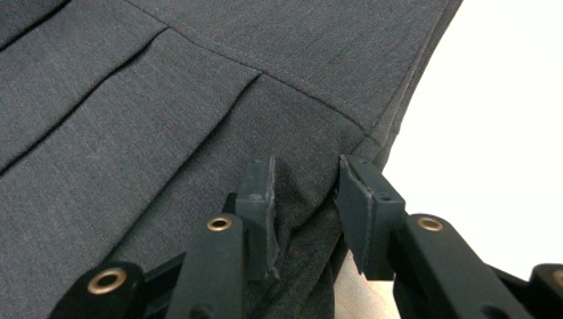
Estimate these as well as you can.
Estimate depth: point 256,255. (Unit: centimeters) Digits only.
7.9

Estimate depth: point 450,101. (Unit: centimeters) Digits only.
14.1

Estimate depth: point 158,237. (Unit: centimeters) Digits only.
12.2

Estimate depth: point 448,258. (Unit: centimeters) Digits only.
6.0

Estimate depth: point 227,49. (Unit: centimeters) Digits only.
17.8

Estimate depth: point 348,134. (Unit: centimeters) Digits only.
13.4

